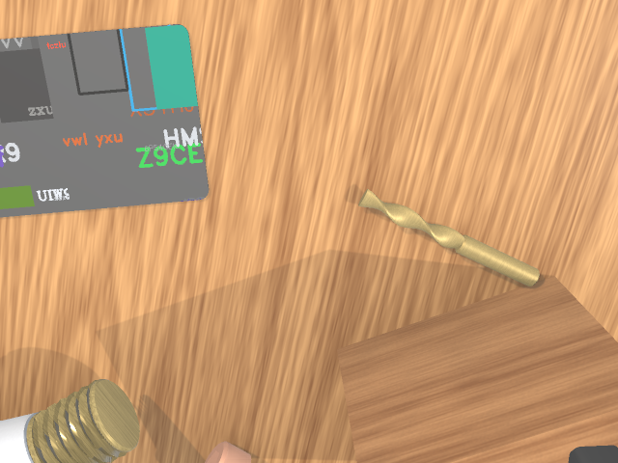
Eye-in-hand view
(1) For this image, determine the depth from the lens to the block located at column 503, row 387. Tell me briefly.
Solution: Close to 7.8 in.
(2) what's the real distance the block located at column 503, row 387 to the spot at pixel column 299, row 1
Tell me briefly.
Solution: Straight line: 4.9 in.
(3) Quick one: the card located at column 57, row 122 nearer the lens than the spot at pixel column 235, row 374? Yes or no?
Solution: yes
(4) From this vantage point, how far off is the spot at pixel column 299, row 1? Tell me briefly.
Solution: Maybe 8.2 in.
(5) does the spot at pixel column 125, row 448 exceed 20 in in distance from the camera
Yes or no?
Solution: no
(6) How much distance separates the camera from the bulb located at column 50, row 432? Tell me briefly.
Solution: Roughly 8.7 in.
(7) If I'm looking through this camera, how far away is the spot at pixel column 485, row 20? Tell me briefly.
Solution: Approximately 8.4 in.
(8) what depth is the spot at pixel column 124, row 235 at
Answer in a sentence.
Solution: The spot at pixel column 124, row 235 sits about 9.1 in away.
